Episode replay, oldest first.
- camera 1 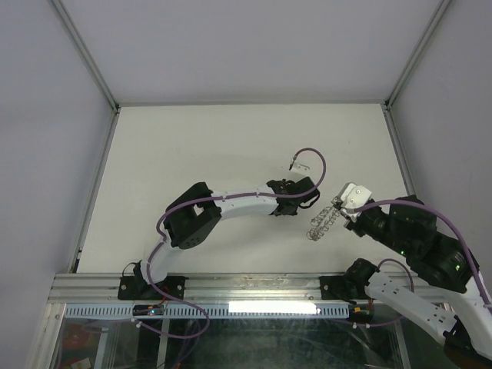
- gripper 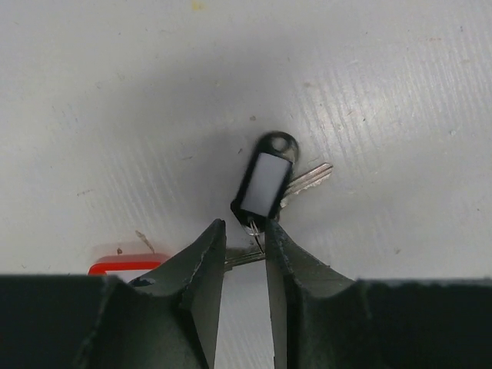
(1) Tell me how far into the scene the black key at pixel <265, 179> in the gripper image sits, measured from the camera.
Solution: The camera is 148 mm from the black key at pixel <265, 179> in the gripper image.
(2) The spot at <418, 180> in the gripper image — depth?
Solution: 144 mm, roughly.
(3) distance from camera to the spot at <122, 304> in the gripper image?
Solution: Around 34 mm.
